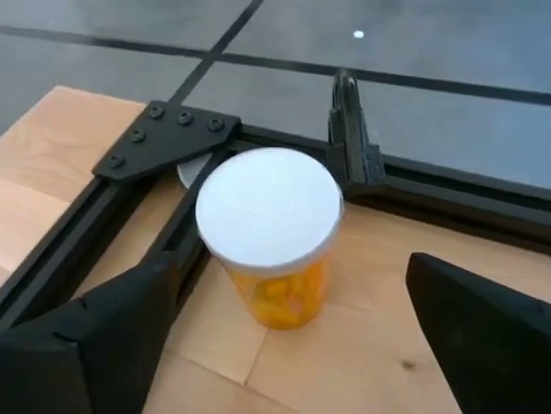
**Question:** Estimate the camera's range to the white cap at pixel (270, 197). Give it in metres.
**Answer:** 0.119

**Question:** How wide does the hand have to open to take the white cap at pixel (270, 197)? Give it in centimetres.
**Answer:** 4.6

